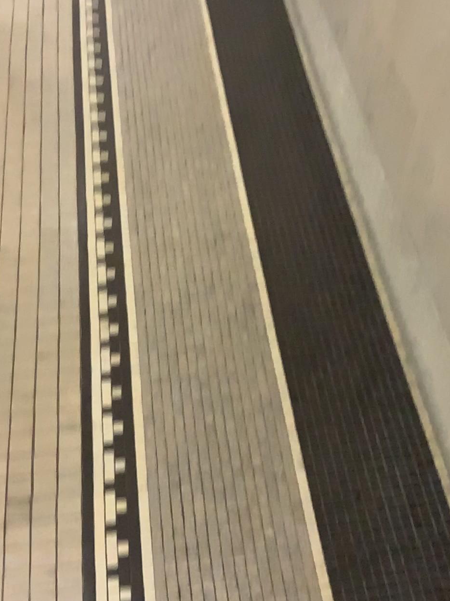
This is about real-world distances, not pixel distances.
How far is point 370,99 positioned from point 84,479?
1.03 metres

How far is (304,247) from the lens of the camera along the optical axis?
1.86m

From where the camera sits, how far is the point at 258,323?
5.62ft

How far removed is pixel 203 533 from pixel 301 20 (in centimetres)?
156

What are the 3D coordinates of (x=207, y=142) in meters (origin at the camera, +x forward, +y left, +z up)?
(2.07, 0.05, 0.43)

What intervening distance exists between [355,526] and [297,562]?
13 cm

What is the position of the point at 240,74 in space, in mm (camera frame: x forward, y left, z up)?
(2263, -44, 671)

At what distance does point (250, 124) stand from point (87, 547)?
1.22 meters

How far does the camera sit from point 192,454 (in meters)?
1.52

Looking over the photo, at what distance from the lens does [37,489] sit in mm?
1454

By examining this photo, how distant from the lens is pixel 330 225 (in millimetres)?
1913

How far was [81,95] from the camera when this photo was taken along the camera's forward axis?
2.17 meters

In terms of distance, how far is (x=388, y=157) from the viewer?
5.43ft

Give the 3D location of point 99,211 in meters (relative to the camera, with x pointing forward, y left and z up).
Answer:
(1.90, 0.31, 0.22)

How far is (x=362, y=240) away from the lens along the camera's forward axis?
6.17 ft

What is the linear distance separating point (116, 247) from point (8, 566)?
0.75m

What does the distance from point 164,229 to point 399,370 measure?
25.7 inches

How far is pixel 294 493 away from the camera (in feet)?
4.83
